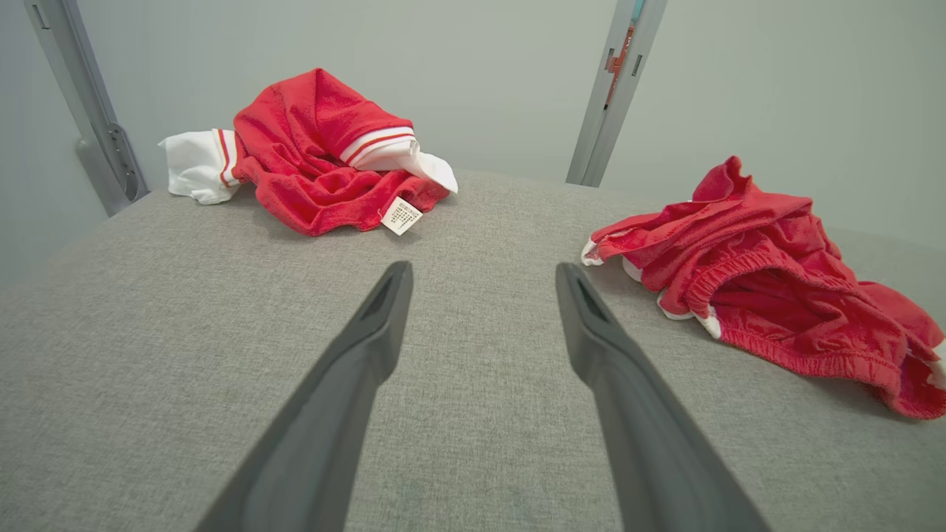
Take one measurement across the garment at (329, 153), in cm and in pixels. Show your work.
Real span ≈ 20.2 cm
Edge pixels: (191, 197), (412, 127)
Span in the image = √((412 − 191)² + (197 − 127)²) = 232 px
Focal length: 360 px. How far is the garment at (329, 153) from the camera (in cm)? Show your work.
Distance from the camera = focal length × real span ÷ span in the image = 360 × 20.2 ÷ 232 = 31.3 cm
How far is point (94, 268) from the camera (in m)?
0.240
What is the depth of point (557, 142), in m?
0.724
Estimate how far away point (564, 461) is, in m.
0.174
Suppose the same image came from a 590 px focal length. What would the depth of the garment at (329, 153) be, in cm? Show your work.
Distance from the camera = focal length × real span ÷ span in the image = 590 × 20.2 ÷ 232 = 51.4 cm
